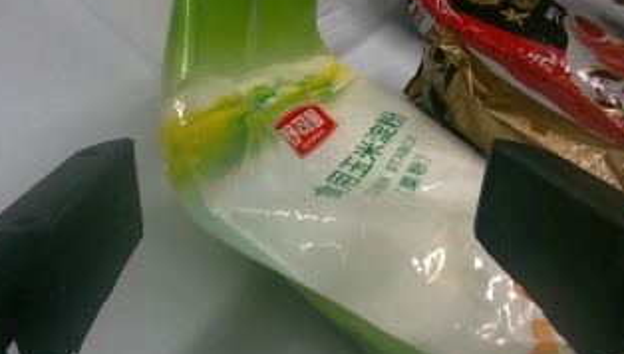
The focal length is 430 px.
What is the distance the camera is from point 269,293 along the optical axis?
15.5 centimetres

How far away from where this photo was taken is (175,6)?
0.16 metres

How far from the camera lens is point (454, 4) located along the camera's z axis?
0.30 m

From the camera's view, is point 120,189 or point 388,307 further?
point 388,307

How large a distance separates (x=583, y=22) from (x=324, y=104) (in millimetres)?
262

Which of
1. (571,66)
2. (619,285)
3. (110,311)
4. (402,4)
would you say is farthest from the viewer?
(402,4)

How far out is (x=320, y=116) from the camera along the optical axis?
18.4 centimetres

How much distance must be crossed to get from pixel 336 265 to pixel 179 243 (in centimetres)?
5.7

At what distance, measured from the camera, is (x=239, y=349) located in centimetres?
14.0

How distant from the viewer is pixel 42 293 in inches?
2.49

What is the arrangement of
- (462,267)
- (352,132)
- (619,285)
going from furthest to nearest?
(352,132) > (462,267) > (619,285)

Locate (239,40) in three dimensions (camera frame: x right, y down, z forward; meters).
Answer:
(-0.031, -0.058, 0.180)

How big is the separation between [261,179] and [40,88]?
10.3 centimetres

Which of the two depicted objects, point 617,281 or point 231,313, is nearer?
point 617,281

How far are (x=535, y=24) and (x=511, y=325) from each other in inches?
9.09

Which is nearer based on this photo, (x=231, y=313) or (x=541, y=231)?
(x=541, y=231)

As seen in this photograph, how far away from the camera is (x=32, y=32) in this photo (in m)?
0.19

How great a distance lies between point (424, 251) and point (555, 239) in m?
0.07

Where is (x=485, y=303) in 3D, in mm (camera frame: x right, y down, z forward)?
(59, 43, 151)

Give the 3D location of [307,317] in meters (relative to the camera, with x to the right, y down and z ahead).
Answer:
(-0.002, 0.050, 0.155)

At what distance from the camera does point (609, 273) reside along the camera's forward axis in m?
0.07

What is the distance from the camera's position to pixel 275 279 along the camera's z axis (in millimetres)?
159

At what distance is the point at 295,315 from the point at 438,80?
0.12 m
